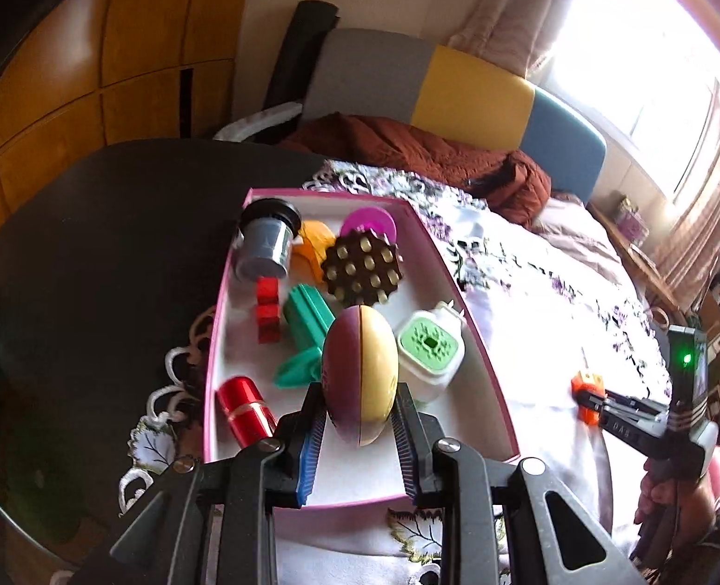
Operator: depth from camera for the red cylinder @ x=246, y=411
Robot: roughly 141 millimeters
Operator: Depth of the grey cup @ x=264, y=243 from the viewer?
Robot: roughly 214 millimeters
Operator: In this picture, how far from the camera is the spot at x=496, y=495?
Robot: roughly 57 millimeters
Operator: If you measured straight from the grey cup @ x=264, y=243 to the brown studded ball @ x=363, y=269 with a ruler, what would you get?
Robot: roughly 80 millimeters
Operator: Along the viewing direction, how far away is the maroon-and-yellow egg-shaped case @ x=361, y=373?
Robot: roughly 89 millimeters
Operator: Depth reading at the spot at x=272, y=266?
Robot: roughly 213 millimeters
Operator: What is the distance between the camera and the pink-walled box @ x=420, y=254?
Robot: roughly 300 millimeters
Operator: The spot at x=379, y=332 and the brown studded ball @ x=363, y=269: which of them is farther from the lens?
Robot: the brown studded ball @ x=363, y=269
